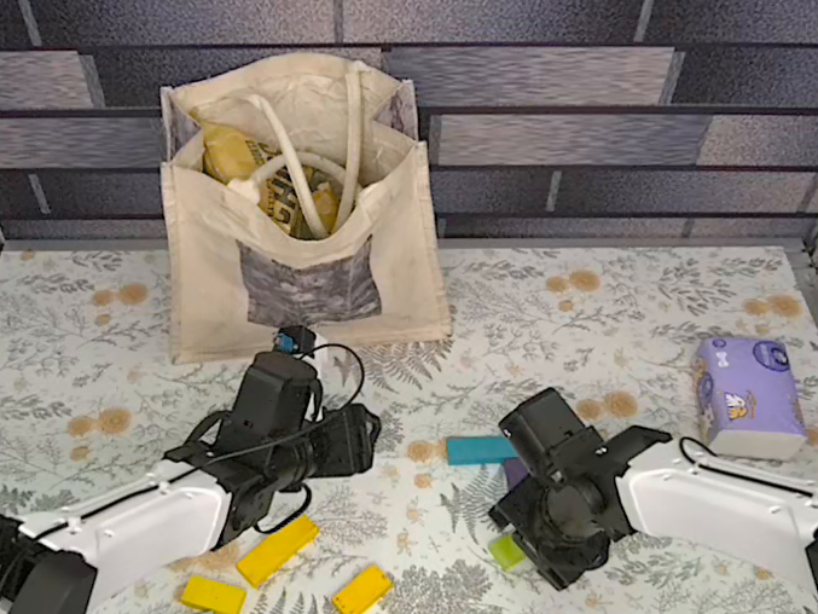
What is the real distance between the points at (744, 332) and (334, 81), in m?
0.622
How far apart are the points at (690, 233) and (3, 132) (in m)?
0.958
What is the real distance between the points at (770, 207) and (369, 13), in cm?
64.4
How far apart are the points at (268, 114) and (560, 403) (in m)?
0.457
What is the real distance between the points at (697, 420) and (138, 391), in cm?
68.1
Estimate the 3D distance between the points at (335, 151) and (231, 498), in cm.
56.1
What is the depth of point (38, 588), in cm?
47.2
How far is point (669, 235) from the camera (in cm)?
127.7
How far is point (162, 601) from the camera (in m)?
0.912
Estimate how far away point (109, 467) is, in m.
1.016
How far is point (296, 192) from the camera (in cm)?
97.8
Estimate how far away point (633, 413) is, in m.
1.064
